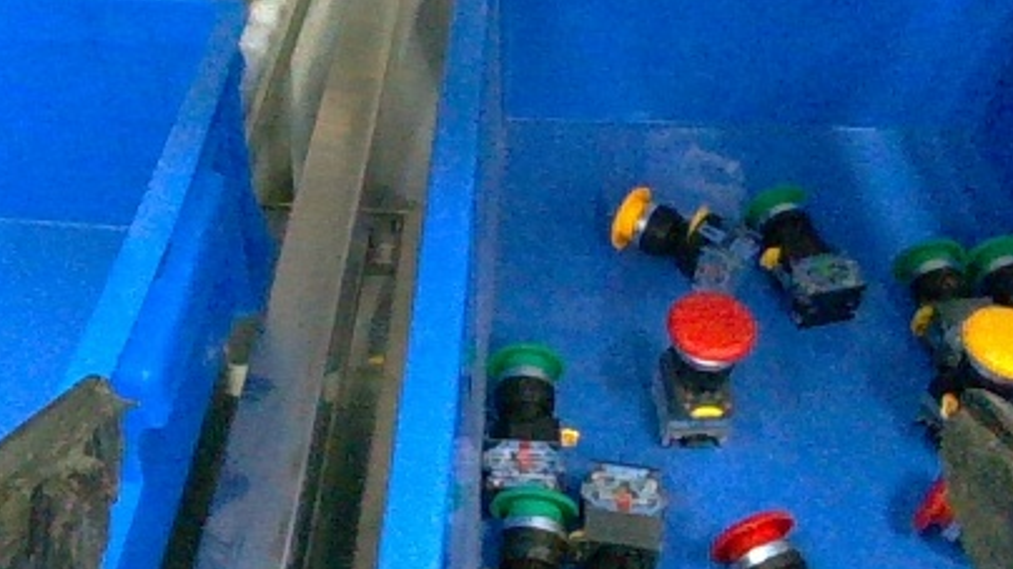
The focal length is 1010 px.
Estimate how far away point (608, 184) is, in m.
0.648
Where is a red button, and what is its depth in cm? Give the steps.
Position in the image: (710, 327)
Opposite edges: (668, 332), (755, 332)
Size in the image = 755 - 668 = 87 px
True size ≈ 4.1 cm
Depth = focal length × true size / size in the image = 1010 × 4.1 / 87 = 47.6 cm
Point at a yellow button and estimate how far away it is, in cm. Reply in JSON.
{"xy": [1006, 344], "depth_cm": 46.7}
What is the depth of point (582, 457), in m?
0.483
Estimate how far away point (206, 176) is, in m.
0.440
